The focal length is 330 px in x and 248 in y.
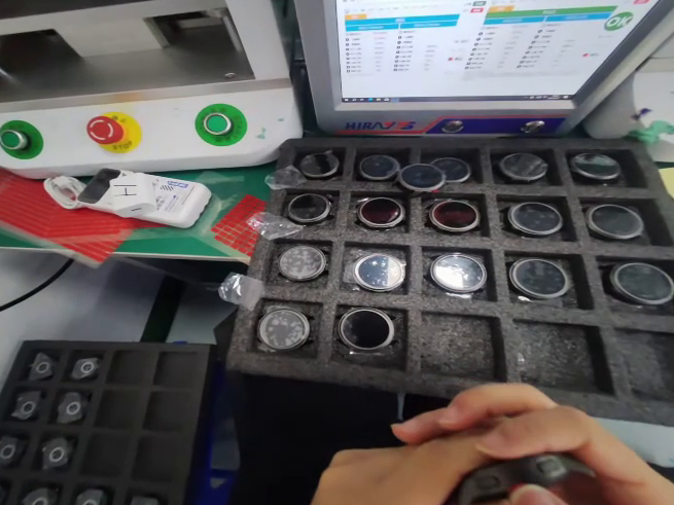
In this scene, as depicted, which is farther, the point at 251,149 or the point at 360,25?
the point at 251,149

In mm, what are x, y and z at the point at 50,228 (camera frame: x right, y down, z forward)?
(-350, -38, 375)

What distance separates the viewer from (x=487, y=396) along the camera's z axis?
15.4 cm

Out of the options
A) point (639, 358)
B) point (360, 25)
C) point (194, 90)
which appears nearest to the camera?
point (360, 25)

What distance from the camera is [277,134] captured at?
1.141 ft

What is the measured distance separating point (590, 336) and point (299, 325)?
224mm

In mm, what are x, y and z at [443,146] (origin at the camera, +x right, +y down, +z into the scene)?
(111, -148, 343)

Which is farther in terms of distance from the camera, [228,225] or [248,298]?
[228,225]

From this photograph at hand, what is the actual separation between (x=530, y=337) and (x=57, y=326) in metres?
0.767

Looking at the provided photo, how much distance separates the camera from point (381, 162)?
1.125ft

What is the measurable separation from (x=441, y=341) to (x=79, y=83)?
1.831 feet

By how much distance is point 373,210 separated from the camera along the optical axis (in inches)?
12.63

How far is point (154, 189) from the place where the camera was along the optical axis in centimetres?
34.7

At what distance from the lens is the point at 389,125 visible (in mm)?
359

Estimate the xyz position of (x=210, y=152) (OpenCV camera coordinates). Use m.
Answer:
(-0.145, -0.151, 0.355)

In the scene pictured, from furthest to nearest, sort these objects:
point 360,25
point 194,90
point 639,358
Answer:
point 194,90 → point 639,358 → point 360,25

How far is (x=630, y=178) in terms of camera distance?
1.087ft

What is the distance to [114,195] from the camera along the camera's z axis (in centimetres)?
32.6

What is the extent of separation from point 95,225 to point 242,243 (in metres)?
0.191

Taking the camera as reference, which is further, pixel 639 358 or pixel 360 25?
pixel 639 358

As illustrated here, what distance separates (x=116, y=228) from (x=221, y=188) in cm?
13.9

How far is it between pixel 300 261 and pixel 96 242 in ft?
0.835

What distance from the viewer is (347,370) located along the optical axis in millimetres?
265
